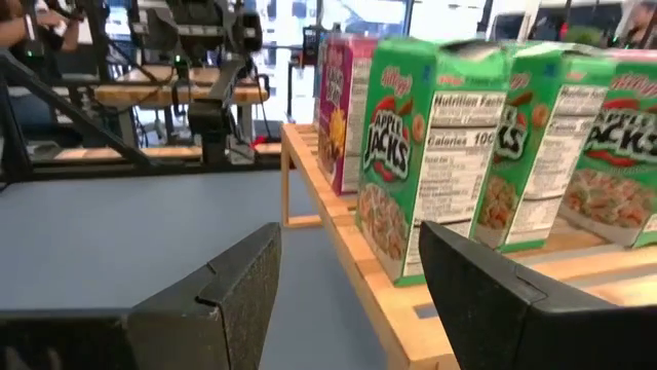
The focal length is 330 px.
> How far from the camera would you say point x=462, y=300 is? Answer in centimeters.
8
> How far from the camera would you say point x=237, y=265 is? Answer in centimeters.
7
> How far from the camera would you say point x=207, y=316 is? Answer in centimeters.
5
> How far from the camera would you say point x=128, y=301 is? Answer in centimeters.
41
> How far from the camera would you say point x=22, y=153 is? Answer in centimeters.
62
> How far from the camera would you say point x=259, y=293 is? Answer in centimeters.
8
